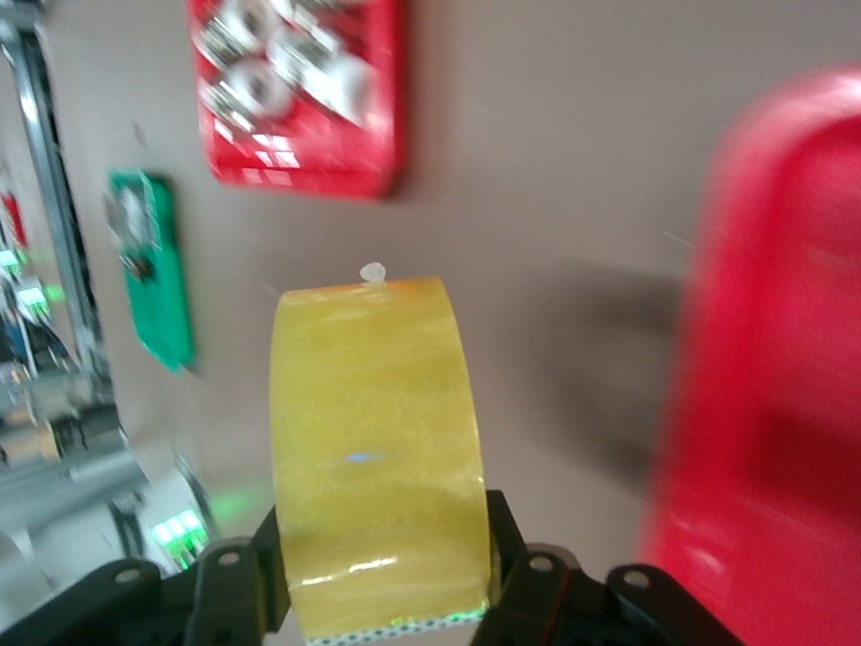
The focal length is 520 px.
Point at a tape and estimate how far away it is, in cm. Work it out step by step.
Pixel: (374, 451)
Edges: (273, 473), (480, 449)
Size in pixels = sqrt((480 - 273)**2 + (473 - 449)**2) = 208 px
True size ~ 5.1 cm
Distance = focal length * true size / size in pixels = 520 * 5.1 / 208 = 12.8 cm
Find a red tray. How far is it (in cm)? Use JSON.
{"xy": [780, 404], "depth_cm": 22.6}
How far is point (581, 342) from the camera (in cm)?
29.9
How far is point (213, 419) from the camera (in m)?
0.860
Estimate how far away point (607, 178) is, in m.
0.266
